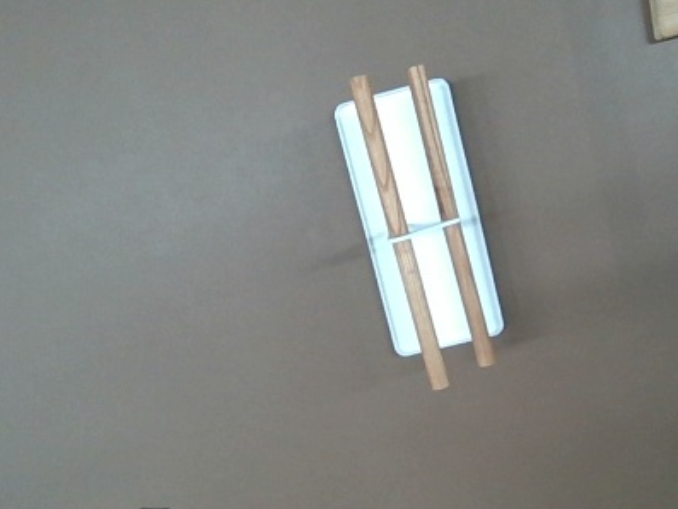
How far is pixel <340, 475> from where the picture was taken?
65.4 cm
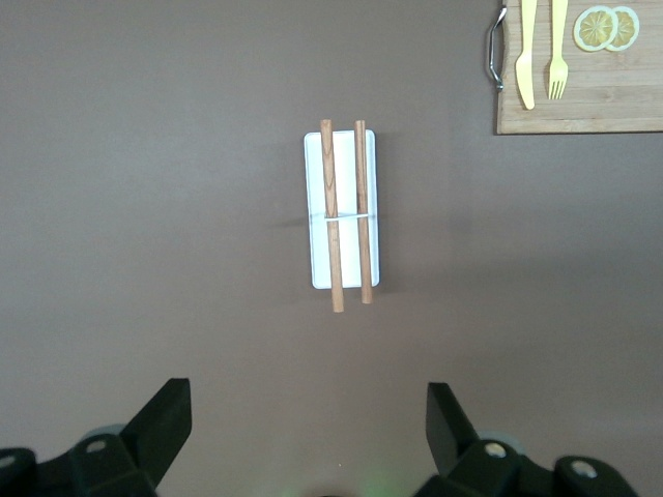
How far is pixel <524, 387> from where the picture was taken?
67.9 cm
